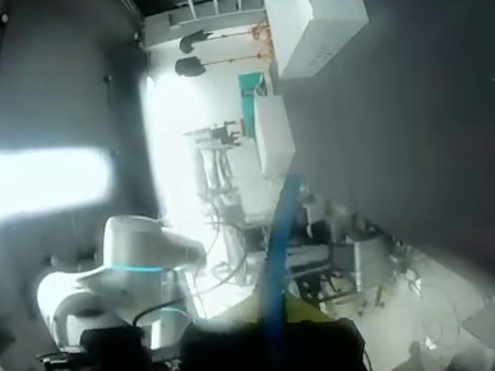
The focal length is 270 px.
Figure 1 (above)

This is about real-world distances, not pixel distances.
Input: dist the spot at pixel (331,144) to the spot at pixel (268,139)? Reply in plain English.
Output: The vector from the spot at pixel (331,144) to the spot at pixel (268,139) has a length of 0.60m.
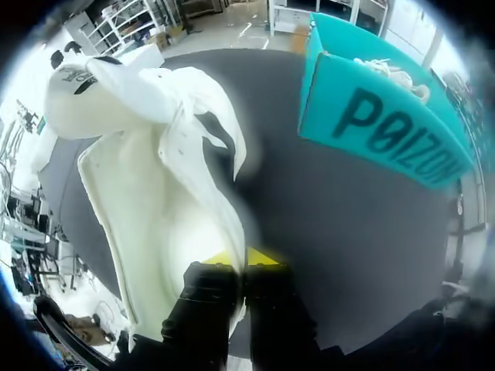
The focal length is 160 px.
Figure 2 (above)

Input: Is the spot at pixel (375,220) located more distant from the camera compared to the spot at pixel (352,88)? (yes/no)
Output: Yes
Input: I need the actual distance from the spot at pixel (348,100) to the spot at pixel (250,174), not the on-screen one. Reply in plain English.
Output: Taking depth into account, the spot at pixel (348,100) and the spot at pixel (250,174) are 0.17m apart.
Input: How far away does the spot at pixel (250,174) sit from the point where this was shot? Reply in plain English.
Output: Seen from the camera, the spot at pixel (250,174) lies at a depth of 0.24m.
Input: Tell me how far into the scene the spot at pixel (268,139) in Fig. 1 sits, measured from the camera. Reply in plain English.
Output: From the lens, the spot at pixel (268,139) in Fig. 1 is about 1.29m away.
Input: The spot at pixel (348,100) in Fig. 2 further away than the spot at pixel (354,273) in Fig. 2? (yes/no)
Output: No
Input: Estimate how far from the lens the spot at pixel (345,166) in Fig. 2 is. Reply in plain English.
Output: The camera sees the spot at pixel (345,166) in Fig. 2 at a depth of 0.23m.
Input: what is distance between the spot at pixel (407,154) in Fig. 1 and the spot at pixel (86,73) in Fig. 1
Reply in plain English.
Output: The estimated distance from the spot at pixel (86,73) in Fig. 1 to the spot at pixel (407,154) in Fig. 1 is 3.86m.
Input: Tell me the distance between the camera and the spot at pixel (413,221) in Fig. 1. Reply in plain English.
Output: In camera coordinates, the spot at pixel (413,221) in Fig. 1 has a depth of 0.36m.
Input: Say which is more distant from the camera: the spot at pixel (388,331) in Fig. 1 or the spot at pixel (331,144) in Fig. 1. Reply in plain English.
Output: As for the spot at pixel (388,331) in Fig. 1 and the spot at pixel (331,144) in Fig. 1, the farther away is the spot at pixel (388,331) in Fig. 1.
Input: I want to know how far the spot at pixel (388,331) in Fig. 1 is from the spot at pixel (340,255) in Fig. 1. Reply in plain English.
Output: The 3D distance between the spot at pixel (388,331) in Fig. 1 and the spot at pixel (340,255) in Fig. 1 comes to 1.01m.
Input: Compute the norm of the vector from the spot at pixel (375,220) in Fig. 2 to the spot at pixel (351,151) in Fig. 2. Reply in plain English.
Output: The direct distance between the spot at pixel (375,220) in Fig. 2 and the spot at pixel (351,151) in Fig. 2 works out to 0.12m.
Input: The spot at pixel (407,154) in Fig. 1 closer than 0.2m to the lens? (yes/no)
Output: No
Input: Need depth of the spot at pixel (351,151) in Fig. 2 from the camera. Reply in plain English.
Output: From where the picture was taken, the spot at pixel (351,151) in Fig. 2 is about 0.22m away.
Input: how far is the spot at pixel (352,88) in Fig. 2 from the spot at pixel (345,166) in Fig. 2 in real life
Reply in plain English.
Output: The Euclidean distance from the spot at pixel (345,166) in Fig. 2 to the spot at pixel (352,88) in Fig. 2 measures 0.13m.
